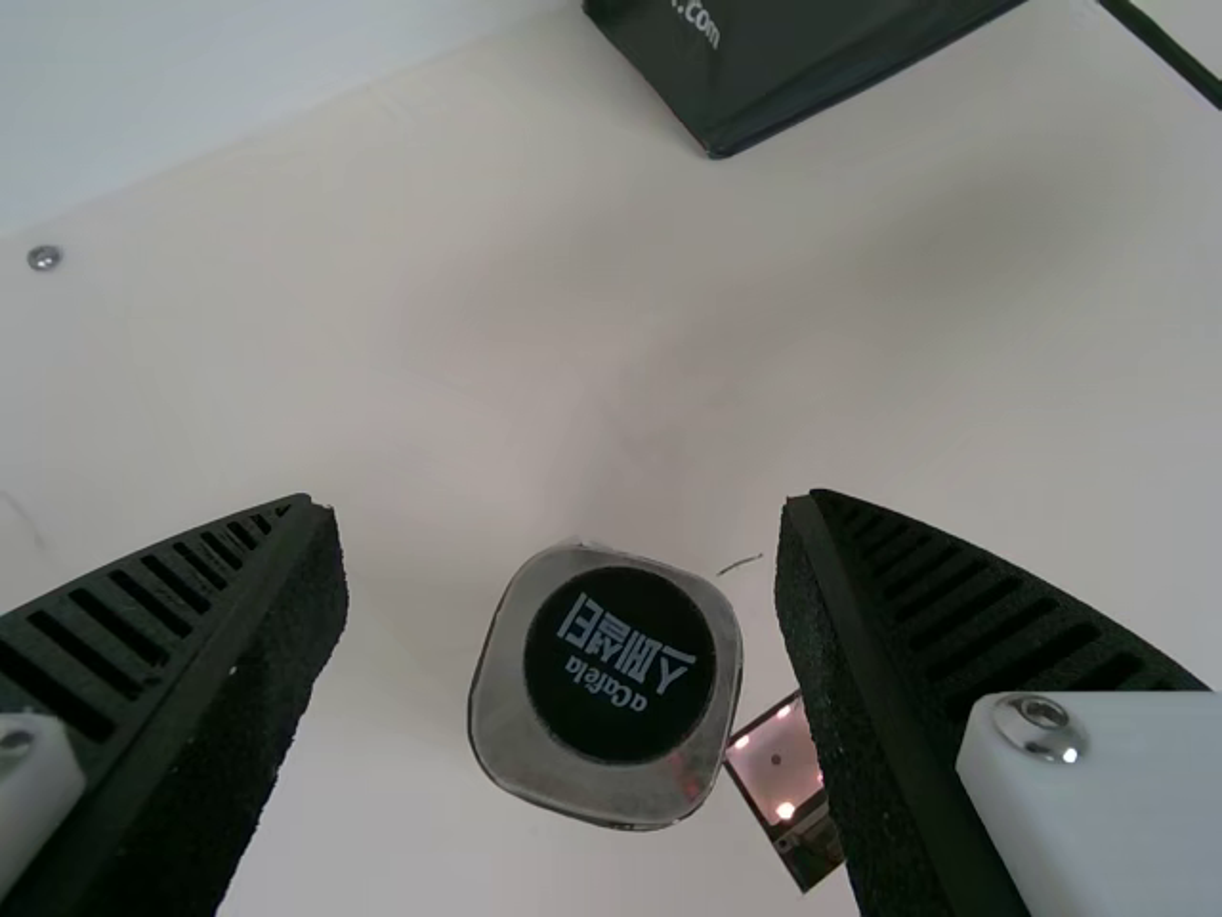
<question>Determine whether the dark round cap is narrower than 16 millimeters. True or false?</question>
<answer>false</answer>
